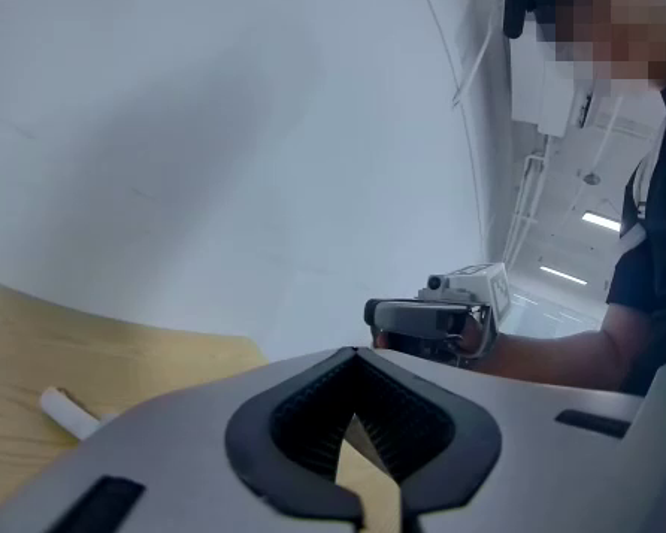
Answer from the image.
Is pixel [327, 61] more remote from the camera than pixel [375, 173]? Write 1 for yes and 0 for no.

0

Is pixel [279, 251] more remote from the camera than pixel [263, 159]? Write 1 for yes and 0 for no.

1

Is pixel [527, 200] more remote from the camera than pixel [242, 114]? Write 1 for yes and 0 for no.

1

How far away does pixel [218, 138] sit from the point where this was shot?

0.372 m.

